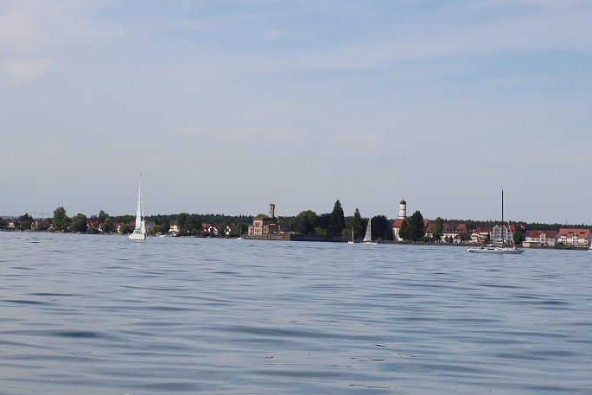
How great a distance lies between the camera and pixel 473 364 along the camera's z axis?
1335cm

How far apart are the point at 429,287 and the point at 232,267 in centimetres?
1650

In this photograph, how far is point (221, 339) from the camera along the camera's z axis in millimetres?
15255

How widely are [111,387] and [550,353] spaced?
321 inches

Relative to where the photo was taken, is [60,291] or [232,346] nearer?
[232,346]

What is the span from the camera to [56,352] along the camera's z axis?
13.0 meters

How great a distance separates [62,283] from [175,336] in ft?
47.3

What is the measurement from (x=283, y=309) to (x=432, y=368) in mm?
9256

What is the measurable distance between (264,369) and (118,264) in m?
37.9

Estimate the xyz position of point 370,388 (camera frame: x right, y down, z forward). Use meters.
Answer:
(0.93, 2.40, 10.81)

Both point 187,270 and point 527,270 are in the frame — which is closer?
point 187,270

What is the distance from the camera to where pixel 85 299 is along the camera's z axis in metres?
22.9

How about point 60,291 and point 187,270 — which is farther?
point 187,270

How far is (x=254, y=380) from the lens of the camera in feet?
36.5

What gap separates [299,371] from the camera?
12.0 m

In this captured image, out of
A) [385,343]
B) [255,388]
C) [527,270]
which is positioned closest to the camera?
[255,388]

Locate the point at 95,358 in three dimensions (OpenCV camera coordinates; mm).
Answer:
(-2959, 2374, 12533)

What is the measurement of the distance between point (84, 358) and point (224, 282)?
20.7 metres

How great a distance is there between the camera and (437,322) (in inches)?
781

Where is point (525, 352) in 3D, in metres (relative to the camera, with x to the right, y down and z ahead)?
(3.99, 2.69, 15.06)

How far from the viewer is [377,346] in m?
15.2

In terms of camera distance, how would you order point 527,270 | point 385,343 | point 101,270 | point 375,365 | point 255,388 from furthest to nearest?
1. point 527,270
2. point 101,270
3. point 385,343
4. point 375,365
5. point 255,388

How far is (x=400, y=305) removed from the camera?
24558 mm
